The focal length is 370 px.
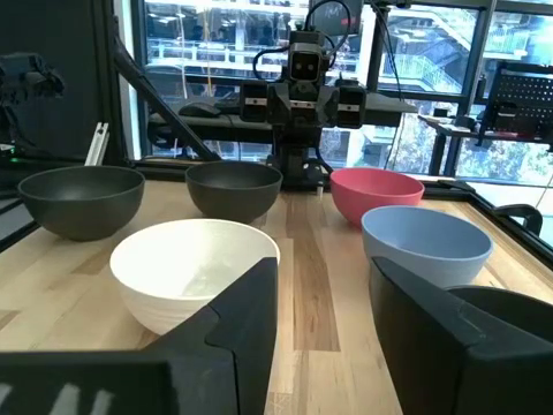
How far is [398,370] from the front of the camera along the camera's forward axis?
3.31 inches

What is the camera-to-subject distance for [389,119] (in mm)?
1126

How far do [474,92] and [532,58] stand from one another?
0.54 meters

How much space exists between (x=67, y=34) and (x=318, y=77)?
2.042 feet

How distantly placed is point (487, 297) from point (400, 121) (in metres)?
0.90

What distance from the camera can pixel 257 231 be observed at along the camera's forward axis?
404 millimetres

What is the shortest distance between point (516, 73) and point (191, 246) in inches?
95.79

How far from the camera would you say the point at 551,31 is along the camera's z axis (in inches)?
125.41

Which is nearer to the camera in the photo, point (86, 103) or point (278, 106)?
point (278, 106)

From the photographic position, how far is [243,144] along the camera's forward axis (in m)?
1.17

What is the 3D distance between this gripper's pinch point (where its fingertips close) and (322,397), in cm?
23.5

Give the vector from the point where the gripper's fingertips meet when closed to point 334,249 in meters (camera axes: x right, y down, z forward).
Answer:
(0.069, 0.042, 0.428)

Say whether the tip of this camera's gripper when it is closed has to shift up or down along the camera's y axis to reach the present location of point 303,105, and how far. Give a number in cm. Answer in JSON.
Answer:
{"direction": "up", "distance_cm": 17.3}

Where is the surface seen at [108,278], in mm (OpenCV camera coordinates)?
(-193, 82, 438)

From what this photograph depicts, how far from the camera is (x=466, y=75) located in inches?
139.59

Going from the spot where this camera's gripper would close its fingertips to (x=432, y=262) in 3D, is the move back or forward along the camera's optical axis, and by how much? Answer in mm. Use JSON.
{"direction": "forward", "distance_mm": 267}

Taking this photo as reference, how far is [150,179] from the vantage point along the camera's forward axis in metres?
0.78

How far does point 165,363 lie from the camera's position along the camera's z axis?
0.04m

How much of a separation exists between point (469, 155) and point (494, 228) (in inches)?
128.16

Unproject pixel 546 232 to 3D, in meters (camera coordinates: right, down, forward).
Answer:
(2.193, 0.200, 2.917)

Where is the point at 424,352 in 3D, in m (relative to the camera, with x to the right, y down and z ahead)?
(0.029, 0.028, 0.071)

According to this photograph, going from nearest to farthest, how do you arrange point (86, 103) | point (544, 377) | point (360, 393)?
point (544, 377)
point (360, 393)
point (86, 103)

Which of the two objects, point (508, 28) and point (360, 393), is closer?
point (360, 393)

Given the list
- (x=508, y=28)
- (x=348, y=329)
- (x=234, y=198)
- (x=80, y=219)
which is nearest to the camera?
(x=348, y=329)

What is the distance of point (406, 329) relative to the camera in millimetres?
78

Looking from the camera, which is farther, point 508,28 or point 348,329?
point 508,28

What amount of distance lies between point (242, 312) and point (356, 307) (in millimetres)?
367
